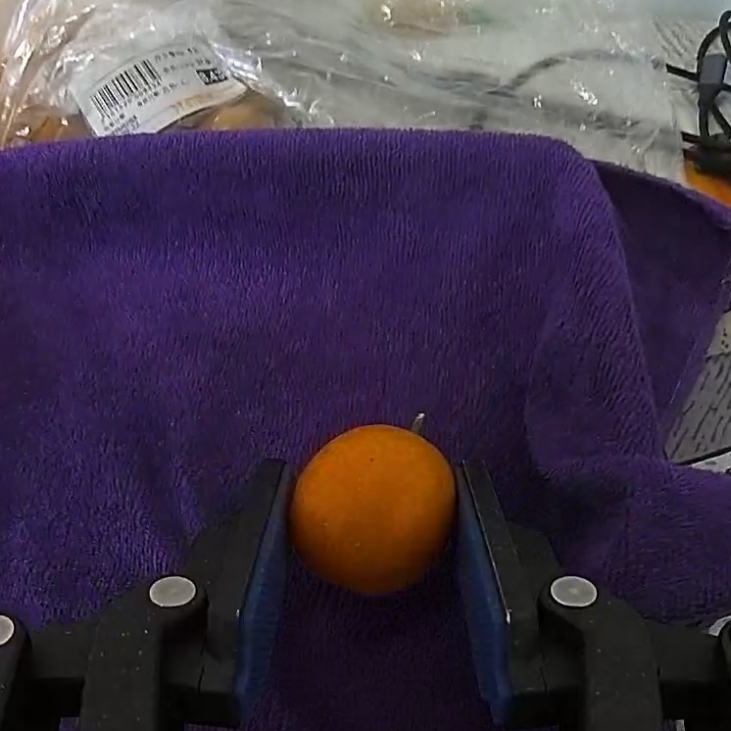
1. between the purple towel and the large orange at (373, 499) which is further from camera
[a] the purple towel
[b] the large orange
a
2. how wide would u say the large orange at (373, 499) is
[a] 28 millimetres
[b] 15 millimetres
a
